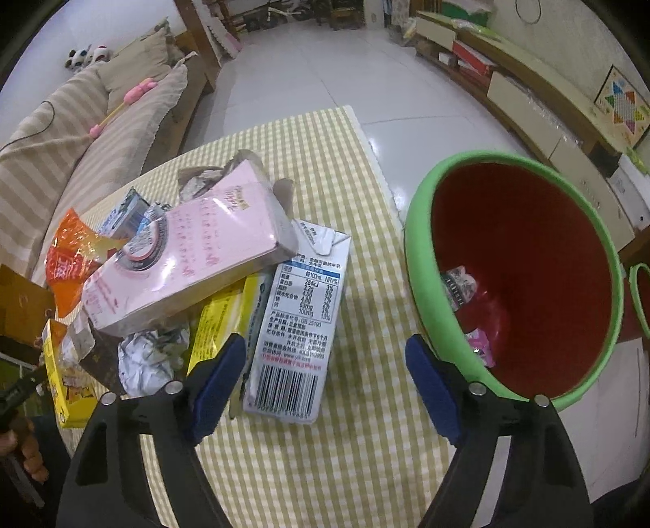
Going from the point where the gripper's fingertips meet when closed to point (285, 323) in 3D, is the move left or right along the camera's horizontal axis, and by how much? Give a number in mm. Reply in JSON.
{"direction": "left", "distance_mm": 21}

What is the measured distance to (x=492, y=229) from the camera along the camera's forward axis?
0.27m

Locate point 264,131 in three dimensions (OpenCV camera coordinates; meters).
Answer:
(-0.076, -0.177, 0.269)

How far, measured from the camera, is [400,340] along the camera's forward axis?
160mm

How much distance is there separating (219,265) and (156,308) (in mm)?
52

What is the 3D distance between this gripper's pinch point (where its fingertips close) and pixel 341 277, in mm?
36

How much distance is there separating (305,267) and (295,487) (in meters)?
0.15

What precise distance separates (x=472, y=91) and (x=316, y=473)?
61.98 inches

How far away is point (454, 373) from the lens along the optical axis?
75mm

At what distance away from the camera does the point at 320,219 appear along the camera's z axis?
8.07 inches

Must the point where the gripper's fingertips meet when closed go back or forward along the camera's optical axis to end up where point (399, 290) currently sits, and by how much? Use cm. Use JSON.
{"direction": "forward", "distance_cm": 4.4}

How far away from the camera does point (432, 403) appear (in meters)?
0.08

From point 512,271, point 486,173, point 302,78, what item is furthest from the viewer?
point 302,78

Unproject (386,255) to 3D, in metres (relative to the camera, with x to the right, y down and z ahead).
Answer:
(0.046, -0.014, 0.184)

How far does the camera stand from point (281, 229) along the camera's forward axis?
0.400 feet

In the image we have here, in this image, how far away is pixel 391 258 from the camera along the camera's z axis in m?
0.18

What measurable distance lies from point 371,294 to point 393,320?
0.96 inches

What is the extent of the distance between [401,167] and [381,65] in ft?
3.44

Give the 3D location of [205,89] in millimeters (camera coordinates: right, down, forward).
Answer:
(-853, -1306, 1257)

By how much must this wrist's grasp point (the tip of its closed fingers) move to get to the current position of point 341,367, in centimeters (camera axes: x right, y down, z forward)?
(1.0, 2.6, 2.9)

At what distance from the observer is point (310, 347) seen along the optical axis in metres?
0.12

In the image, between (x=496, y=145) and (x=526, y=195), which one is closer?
(x=526, y=195)

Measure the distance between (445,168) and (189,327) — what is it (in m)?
0.23

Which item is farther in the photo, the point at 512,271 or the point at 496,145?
the point at 496,145

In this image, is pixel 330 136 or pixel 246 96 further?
pixel 246 96

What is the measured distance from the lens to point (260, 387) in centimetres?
11.1

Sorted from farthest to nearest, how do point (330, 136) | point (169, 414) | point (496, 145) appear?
point (496, 145), point (330, 136), point (169, 414)
